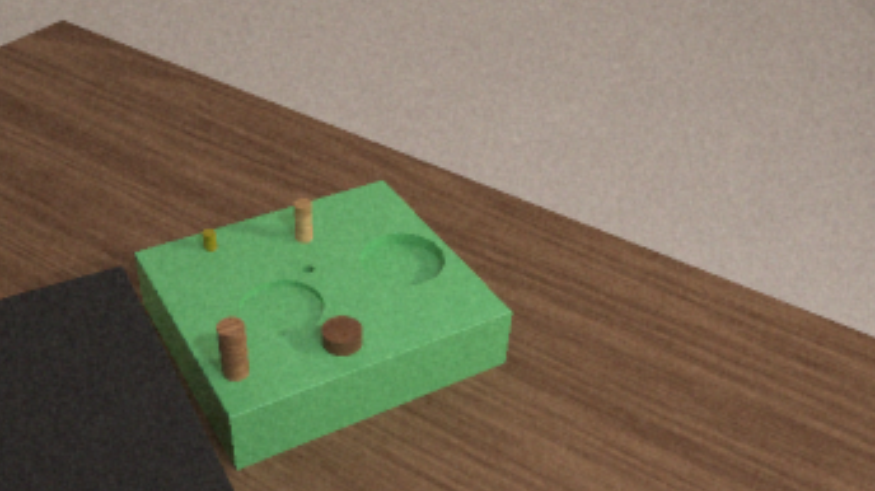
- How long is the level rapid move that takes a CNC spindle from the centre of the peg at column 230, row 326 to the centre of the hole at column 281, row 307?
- 4.9cm
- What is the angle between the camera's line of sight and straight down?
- 53°
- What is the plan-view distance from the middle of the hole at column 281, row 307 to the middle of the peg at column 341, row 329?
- 4.0cm
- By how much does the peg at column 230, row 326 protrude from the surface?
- 2.9cm
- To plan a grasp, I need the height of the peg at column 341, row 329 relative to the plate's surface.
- 0.9cm
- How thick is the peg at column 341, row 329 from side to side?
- 2.0cm
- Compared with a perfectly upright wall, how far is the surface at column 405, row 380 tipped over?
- 0°
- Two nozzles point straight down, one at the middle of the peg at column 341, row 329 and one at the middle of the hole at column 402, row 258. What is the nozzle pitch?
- 7.3cm
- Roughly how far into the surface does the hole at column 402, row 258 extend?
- 0.8cm
